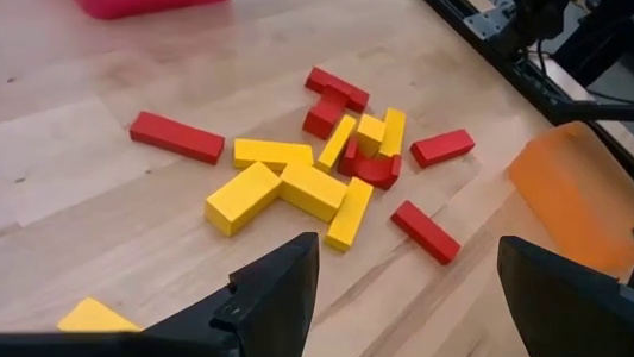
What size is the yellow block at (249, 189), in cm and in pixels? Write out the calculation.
Physical size ≈ 6.6 cm
Opposite edges: (212, 223), (271, 171)
Apparent size = √((271 - 212)² + (223 - 171)²) = 79 px
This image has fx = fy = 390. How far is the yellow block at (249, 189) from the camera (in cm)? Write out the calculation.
Distance from the camera = focal length · physical size / apparent size = 390 · 6.6 / 79 = 32.6 cm
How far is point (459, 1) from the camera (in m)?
0.69
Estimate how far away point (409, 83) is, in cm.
53.6
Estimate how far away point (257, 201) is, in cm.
32.8
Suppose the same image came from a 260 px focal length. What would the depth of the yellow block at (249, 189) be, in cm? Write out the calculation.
Distance from the camera = focal length · physical size / apparent size = 260 · 6.6 / 79 = 21.7 cm
